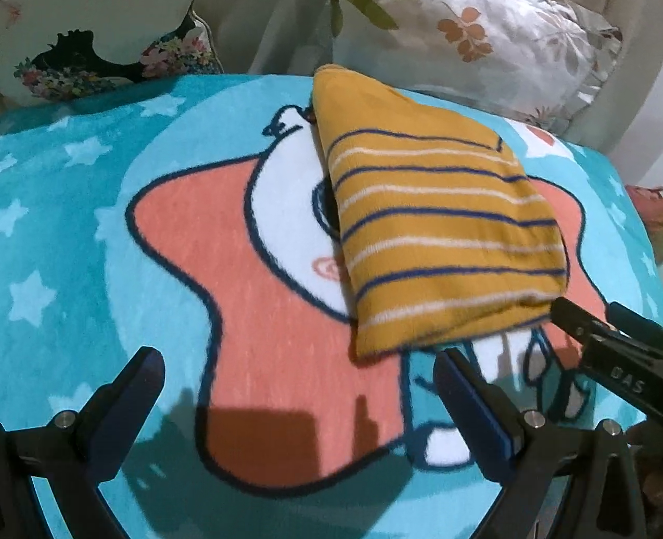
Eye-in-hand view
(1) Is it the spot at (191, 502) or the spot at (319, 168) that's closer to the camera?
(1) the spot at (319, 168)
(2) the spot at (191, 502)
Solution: (2) the spot at (191, 502)
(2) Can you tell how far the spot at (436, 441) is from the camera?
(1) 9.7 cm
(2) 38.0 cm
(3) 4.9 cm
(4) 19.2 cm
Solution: (4) 19.2 cm
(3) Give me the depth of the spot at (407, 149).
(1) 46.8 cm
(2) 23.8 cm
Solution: (2) 23.8 cm
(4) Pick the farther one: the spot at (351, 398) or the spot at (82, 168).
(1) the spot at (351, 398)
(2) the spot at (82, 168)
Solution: (2) the spot at (82, 168)
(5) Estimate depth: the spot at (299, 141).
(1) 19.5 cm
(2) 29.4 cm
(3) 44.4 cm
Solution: (2) 29.4 cm
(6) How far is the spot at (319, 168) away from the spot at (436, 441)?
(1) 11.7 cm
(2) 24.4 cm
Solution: (2) 24.4 cm
